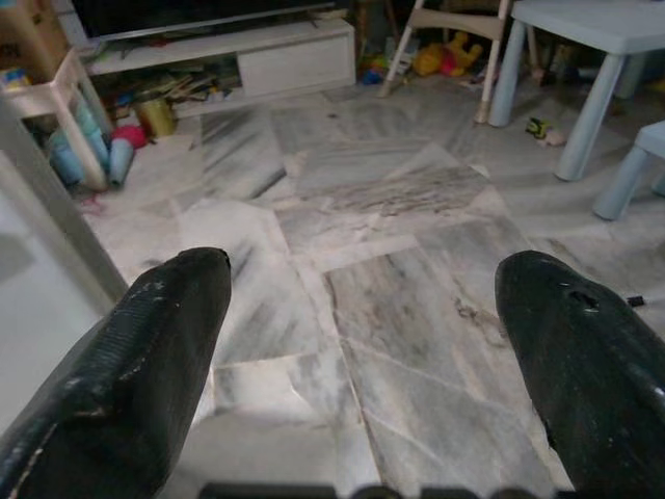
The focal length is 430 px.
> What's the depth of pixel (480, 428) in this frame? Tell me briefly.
85.1cm.
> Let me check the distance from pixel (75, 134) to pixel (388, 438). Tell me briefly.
Around 140.9cm.
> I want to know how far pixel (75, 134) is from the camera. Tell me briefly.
I'd say 145.4cm.
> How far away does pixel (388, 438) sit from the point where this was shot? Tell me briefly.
I'd estimate 84.9cm.
